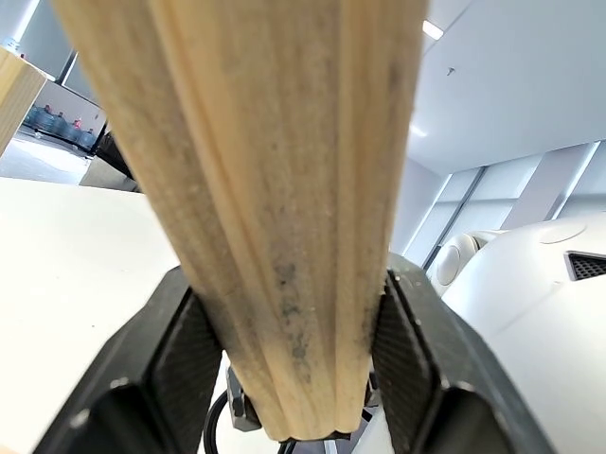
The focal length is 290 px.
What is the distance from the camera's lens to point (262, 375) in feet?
0.266

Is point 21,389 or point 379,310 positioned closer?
point 379,310

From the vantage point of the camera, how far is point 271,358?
0.247 ft

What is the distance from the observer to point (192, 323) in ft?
0.208

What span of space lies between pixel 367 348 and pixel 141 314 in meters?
0.056

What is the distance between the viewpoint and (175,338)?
5.7 centimetres

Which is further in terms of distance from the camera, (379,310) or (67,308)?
(67,308)

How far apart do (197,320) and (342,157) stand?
0.156 feet

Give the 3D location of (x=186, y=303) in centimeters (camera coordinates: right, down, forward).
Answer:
(-2.6, 1.4, 6.5)

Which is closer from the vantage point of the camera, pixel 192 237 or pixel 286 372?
pixel 192 237

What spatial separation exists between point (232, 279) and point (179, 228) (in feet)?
0.048

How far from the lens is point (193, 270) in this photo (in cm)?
6.0

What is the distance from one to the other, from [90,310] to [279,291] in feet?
1.372

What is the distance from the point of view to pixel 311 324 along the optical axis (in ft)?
0.222

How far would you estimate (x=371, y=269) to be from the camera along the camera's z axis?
0.060 metres

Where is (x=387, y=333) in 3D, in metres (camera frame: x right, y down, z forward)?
(0.020, 0.021, 0.067)

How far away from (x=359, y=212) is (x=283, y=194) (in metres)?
0.015

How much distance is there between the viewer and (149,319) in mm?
60

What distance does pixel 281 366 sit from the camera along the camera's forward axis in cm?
7.7

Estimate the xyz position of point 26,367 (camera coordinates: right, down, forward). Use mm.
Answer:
(-248, 113, 254)

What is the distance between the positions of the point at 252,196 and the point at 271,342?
0.039 metres

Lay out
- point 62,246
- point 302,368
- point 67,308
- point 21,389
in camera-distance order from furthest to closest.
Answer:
point 62,246 > point 67,308 > point 21,389 > point 302,368

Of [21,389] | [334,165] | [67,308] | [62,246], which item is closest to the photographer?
[334,165]
